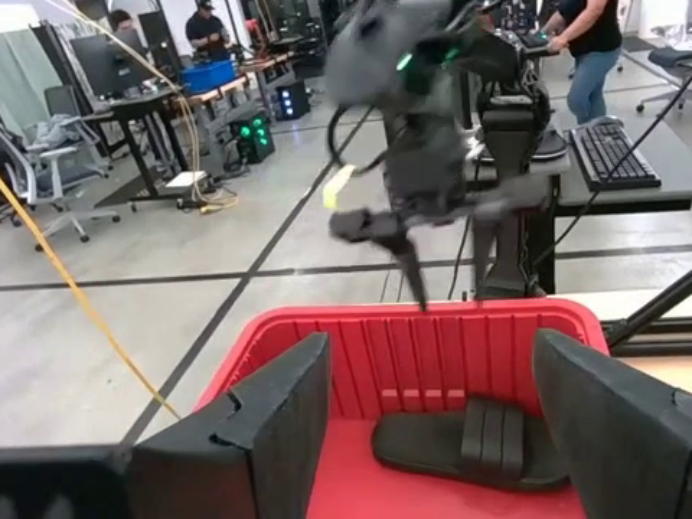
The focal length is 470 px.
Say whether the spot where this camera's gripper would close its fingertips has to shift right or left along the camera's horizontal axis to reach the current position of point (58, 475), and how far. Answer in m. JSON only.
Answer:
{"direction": "left", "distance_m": 0.042}

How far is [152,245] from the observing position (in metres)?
3.719

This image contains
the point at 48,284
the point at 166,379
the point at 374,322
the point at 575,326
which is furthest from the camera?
the point at 48,284

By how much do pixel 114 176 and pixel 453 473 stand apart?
546.2cm

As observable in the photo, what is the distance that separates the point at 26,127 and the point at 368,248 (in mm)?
4016

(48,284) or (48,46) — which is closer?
(48,284)

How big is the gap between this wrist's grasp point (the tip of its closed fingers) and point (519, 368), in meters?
0.541

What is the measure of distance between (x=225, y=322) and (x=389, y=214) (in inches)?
92.90

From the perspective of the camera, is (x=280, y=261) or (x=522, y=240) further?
(x=280, y=261)

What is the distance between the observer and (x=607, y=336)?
71.3cm

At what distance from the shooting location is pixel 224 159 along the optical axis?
483.6cm

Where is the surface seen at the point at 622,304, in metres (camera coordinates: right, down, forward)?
(0.501, 0.083, 0.801)

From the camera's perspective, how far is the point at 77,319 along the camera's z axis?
116.44 inches

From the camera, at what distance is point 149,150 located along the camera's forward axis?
4.830 meters

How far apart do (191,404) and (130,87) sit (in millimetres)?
3166

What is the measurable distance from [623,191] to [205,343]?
81.77 inches

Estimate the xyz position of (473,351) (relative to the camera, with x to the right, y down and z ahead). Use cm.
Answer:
(16.9, 12.1, 60.1)

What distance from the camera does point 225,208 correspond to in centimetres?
410.4

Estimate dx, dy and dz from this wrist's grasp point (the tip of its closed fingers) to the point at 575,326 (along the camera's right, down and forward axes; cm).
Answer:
(25.0, 5.9, 41.6)

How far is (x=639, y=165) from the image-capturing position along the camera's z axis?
111.1 centimetres

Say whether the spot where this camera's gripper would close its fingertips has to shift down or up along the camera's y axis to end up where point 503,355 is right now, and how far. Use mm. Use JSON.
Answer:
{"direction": "down", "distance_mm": 105}

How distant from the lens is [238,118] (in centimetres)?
500.9

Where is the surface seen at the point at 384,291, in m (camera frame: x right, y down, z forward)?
(0.213, 0.178, 2.547)

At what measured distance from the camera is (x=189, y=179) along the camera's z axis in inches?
174.39

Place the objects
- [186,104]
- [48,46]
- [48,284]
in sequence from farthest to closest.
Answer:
1. [48,46]
2. [186,104]
3. [48,284]

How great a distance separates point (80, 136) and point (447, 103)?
5.443m

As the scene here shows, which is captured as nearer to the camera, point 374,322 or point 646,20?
point 374,322
